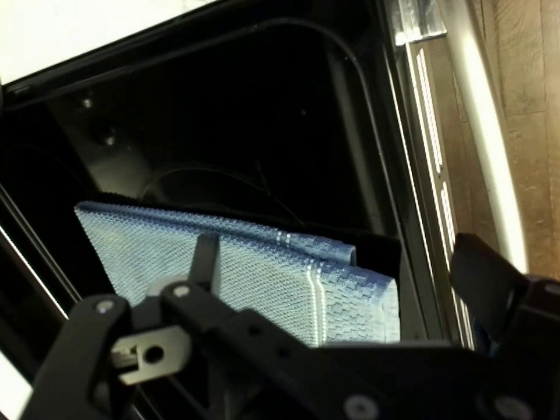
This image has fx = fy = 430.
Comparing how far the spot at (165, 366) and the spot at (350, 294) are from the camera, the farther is the spot at (350, 294).
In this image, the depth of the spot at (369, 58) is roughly 26.8 centimeters.
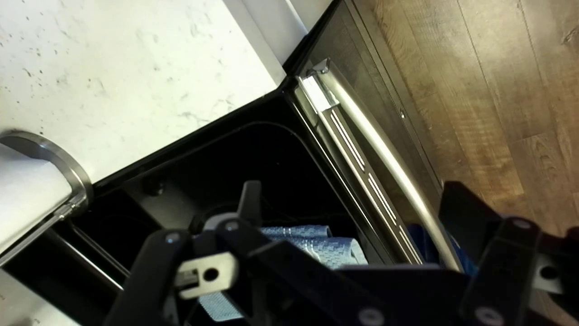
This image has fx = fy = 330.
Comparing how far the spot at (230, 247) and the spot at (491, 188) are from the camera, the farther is the spot at (491, 188).
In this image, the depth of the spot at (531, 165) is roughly 133.2 centimeters.
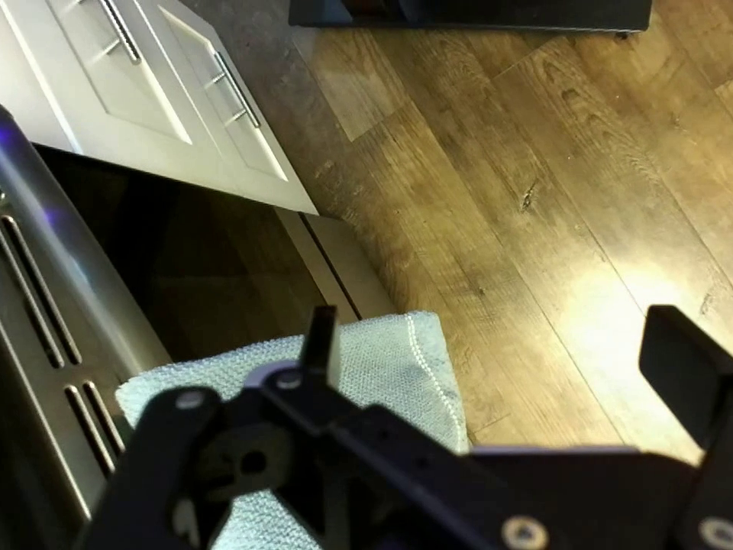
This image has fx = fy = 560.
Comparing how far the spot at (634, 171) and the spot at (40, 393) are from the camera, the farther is the spot at (634, 171).
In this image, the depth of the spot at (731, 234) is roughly 99.0 centimeters.
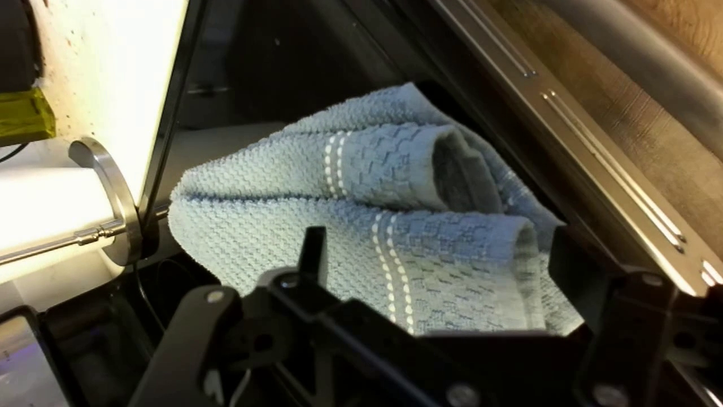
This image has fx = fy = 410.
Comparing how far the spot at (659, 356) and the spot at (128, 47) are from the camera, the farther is the spot at (128, 47).
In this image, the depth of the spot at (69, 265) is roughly 62.7 centimeters.
